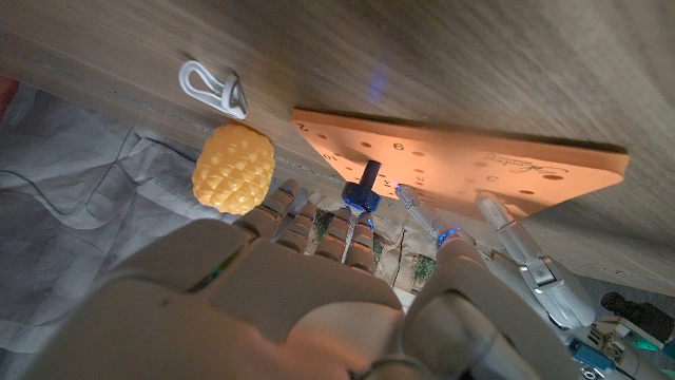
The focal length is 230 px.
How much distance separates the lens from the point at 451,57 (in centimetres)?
9.7

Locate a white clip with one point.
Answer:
(216,87)

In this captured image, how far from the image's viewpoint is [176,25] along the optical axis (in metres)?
0.13

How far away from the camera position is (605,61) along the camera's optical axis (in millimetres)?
80

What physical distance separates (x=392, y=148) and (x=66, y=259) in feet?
2.20

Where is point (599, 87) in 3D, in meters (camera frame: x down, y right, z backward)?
(-0.039, 0.098, -0.089)

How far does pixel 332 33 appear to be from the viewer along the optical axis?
10.3 centimetres

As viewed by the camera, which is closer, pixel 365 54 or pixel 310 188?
pixel 365 54

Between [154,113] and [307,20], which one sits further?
[154,113]

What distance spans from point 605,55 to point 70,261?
758mm

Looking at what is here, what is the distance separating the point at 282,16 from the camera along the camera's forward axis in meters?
0.10

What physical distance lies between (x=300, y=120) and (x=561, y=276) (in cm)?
22.7

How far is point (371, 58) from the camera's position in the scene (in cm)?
11.0

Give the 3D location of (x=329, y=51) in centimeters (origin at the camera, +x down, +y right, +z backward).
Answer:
(-6.6, -0.6, -11.4)

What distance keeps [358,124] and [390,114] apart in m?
0.02

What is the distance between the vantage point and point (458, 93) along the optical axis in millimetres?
115

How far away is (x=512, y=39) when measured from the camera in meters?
0.08

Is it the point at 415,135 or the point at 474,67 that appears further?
the point at 415,135
